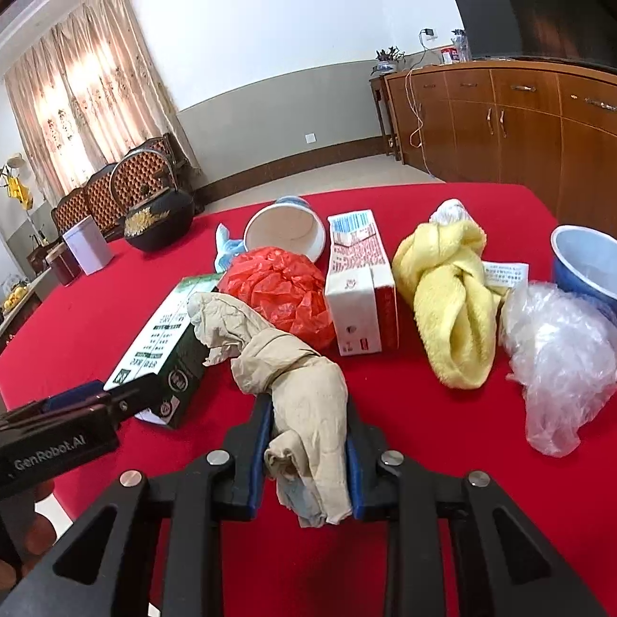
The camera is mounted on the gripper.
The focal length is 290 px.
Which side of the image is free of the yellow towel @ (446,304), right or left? left
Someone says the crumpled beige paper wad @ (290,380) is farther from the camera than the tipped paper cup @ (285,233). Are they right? no
